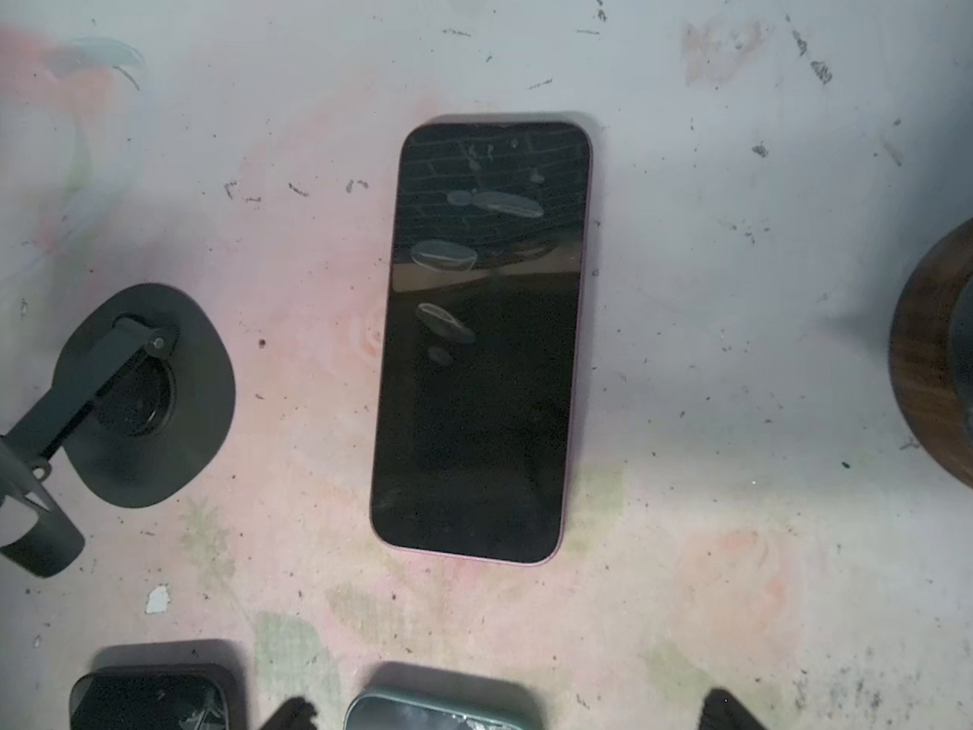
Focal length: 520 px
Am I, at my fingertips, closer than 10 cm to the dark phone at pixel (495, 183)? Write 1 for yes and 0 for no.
0
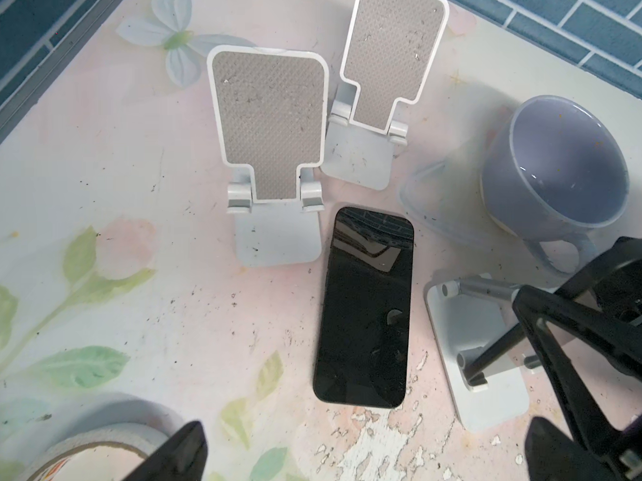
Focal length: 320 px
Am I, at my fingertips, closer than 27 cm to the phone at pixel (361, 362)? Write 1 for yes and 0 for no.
1
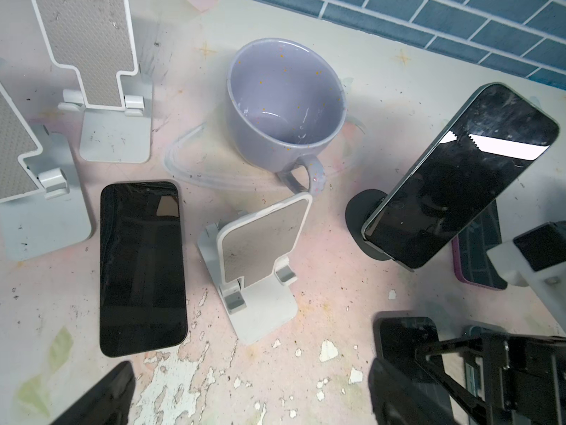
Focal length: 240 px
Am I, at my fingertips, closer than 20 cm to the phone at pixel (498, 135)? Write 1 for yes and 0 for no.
0
